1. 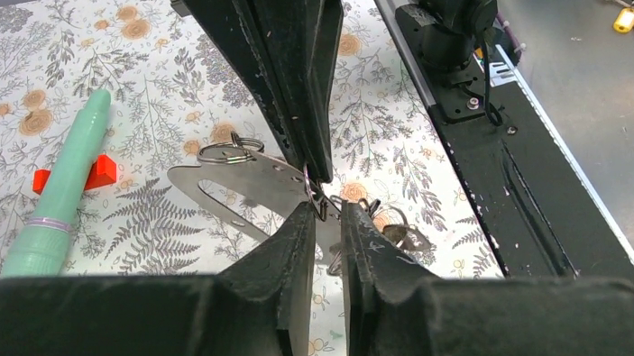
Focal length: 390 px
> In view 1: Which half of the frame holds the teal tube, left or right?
left
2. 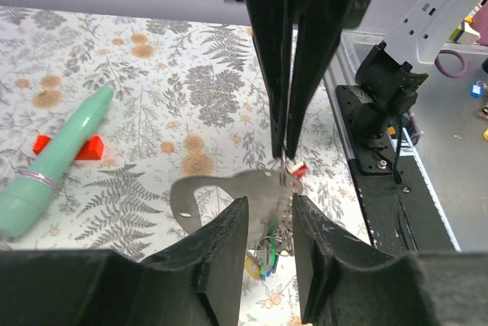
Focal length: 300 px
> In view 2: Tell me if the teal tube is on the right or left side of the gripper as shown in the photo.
left
